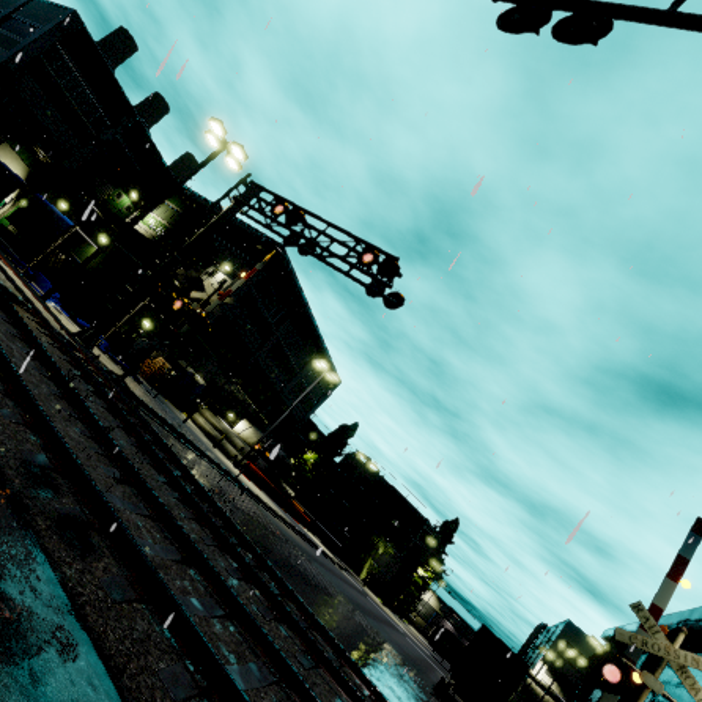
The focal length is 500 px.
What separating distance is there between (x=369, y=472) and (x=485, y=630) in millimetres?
51300

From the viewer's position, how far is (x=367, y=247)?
50.5ft

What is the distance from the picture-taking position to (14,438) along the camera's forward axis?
5.07 meters

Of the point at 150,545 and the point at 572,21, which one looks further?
the point at 572,21

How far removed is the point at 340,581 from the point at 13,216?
2933 cm

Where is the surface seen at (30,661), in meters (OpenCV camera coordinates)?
(-1.87, 1.81, 2.80)

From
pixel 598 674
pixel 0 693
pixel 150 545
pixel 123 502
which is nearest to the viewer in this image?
pixel 0 693

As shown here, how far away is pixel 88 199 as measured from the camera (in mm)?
40576

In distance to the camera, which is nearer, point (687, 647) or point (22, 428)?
point (22, 428)

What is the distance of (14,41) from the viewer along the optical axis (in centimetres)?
3373

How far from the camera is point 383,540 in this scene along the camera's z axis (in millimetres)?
70177

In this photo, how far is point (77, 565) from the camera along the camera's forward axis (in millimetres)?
4102

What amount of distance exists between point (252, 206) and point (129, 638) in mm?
16274

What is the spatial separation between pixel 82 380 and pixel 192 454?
10172 millimetres

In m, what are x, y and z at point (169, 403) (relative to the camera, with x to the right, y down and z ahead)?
(-13.63, 3.87, 36.06)

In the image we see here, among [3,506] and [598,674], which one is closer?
[3,506]

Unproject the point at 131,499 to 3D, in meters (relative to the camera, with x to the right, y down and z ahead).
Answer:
(-3.16, 2.11, 6.92)

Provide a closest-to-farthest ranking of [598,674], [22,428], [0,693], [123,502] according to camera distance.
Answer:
[0,693], [22,428], [123,502], [598,674]

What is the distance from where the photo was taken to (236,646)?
576 cm

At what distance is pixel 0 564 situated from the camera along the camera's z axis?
327 centimetres

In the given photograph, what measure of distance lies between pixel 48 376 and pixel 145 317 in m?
26.7

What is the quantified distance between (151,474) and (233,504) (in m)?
9.42

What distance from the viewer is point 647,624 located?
11735 mm
